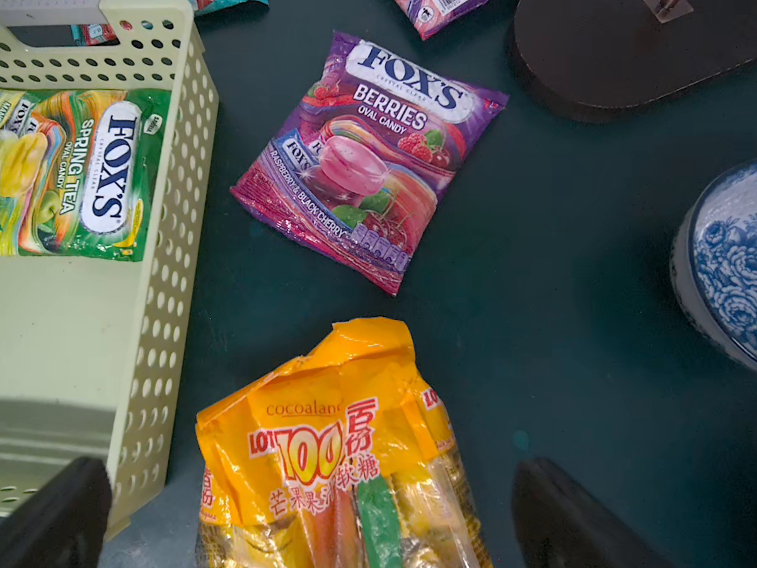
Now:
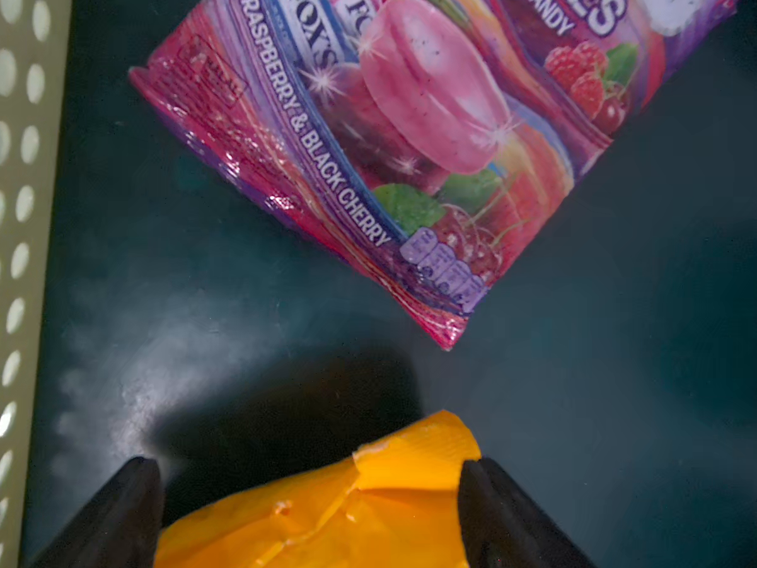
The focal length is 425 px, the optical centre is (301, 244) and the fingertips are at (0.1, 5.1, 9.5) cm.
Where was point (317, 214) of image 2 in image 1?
[308, 227]
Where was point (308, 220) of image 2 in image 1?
[305, 232]
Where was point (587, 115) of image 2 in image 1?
[425, 161]
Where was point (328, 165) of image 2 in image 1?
[310, 204]
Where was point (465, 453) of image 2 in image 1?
[397, 328]
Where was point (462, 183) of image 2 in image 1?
[371, 199]
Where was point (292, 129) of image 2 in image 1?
[293, 193]
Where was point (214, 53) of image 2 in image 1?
[261, 173]
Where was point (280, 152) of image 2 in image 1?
[290, 205]
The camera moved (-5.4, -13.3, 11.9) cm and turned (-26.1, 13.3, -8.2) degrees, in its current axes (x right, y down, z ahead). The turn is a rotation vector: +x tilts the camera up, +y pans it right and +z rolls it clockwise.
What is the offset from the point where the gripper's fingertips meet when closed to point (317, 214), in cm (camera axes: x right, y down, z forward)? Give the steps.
Match in image 1: (308, 227)
Lens distortion: small
With the camera's turn undone = (308, 227) rotated by (26.1, -13.3, 8.2) degrees = (219, 4)
Parallax in y = 4 - 214 = -210 px
Pixels from centre = 4 - 244 = -240 px
Depth = (focal length · move down - pixels from centre · move ahead) / parallax = (425 · (-13.3) - (-240) · 11.9) / (-210) = (-5652.5 - (-2856)) / (-210) = -2796.5 / (-210) = 13.3 cm
Right of the camera = (x - centre x) · depth / focal length = (317 - 301) · 13.3 / 425 = 0.5 cm
Down from the camera = (y - centre y) · depth / focal length = (214 - 244) · 13.3 / 425 = -0.9 cm
Offset = (right, down, depth) - fingertips = (0.5, -0.9, 13.3) - (0.1, 5.1, 9.5) = (0.4, -6.0, 3.8) cm
Between the fingers? no
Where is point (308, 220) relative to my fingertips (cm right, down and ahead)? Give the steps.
Match in image 1: (305, 232)
Lens distortion: small
With the camera's turn undone = (305, 232) rotated by (26.1, -13.3, 8.2) degrees = (215, 10)
Parallax in y = 10 - 220 = -210 px
Pixels from centre = 10 - 244 = -234 px
Depth = (focal length · move down - pixels from centre · move ahead) / parallax = (425 · (-13.3) - (-234) · 11.9) / (-210) = (-5652.5 - (-2784.6)) / (-210) = -2867.9 / (-210) = 13.7 cm
Right of the camera = (x - centre x) · depth / focal length = (308 - 301) · 13.7 / 425 = 0.2 cm
Down from the camera = (y - centre y) · depth / focal length = (220 - 244) · 13.7 / 425 = -0.8 cm
Offset = (right, down, depth) - fingertips = (0.2, -0.8, 13.7) - (0.1, 5.1, 9.5) = (0.1, -5.9, 4.2) cm
Between the fingers? no
